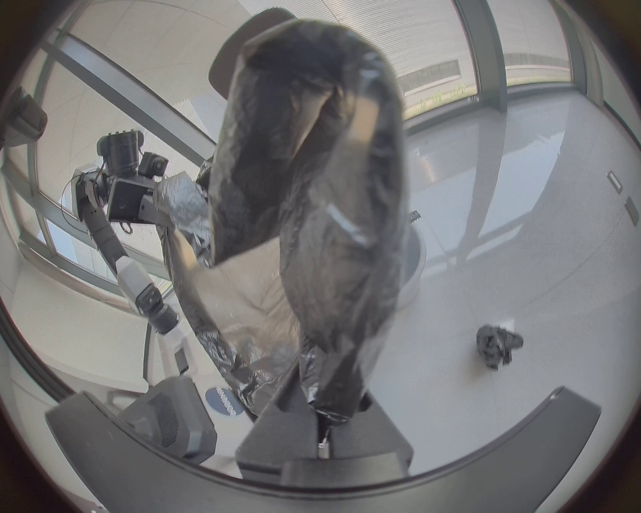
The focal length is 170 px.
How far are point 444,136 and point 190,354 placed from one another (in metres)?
1.284

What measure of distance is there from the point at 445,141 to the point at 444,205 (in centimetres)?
40.2

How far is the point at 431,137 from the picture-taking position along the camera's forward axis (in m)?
0.662

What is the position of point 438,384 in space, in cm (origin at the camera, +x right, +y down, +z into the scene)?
(32.0, 34.3, 34.0)

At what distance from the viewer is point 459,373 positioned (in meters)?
0.322

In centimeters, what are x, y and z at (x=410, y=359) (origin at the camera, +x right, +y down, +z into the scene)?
(25.9, 29.2, 41.1)

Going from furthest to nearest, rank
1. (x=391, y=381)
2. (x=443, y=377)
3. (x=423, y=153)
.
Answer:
(x=423, y=153), (x=391, y=381), (x=443, y=377)

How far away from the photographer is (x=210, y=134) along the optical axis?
66.2 cm

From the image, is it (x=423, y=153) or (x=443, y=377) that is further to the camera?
(x=423, y=153)

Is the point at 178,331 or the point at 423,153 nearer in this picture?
the point at 178,331

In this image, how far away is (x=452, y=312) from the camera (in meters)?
0.399

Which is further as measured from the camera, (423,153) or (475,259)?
(423,153)

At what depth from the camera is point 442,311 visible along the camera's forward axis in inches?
16.37

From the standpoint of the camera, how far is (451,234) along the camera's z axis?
1.570ft

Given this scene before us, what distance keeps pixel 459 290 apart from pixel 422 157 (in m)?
0.607

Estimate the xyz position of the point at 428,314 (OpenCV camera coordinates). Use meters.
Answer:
(0.318, 0.167, 0.437)

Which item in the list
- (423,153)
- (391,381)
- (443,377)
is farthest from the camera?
(423,153)

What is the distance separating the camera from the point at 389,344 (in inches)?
18.18

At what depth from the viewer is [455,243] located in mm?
461

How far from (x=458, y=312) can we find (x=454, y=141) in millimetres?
766

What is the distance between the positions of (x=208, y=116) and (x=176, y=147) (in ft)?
0.719

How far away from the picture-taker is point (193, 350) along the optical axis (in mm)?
342

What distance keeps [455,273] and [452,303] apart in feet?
0.291
